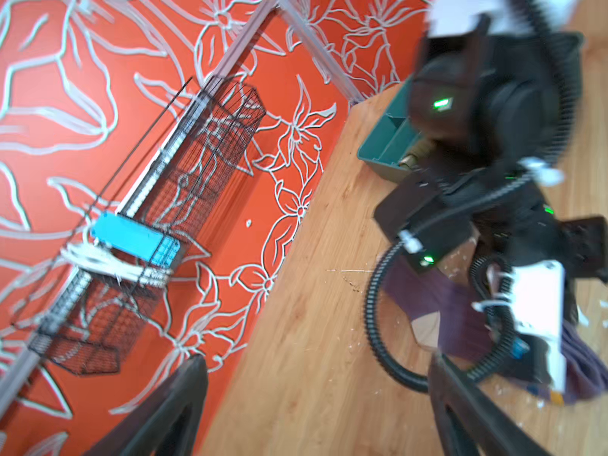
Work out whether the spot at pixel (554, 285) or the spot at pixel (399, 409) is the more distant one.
the spot at pixel (399, 409)
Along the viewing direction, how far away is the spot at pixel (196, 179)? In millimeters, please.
638 mm
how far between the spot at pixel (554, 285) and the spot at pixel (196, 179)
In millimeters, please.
659 mm
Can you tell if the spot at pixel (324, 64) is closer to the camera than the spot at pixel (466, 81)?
no
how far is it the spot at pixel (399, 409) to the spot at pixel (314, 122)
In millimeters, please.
755 mm
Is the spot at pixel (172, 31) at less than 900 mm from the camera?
yes
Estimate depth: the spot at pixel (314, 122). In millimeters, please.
847 mm
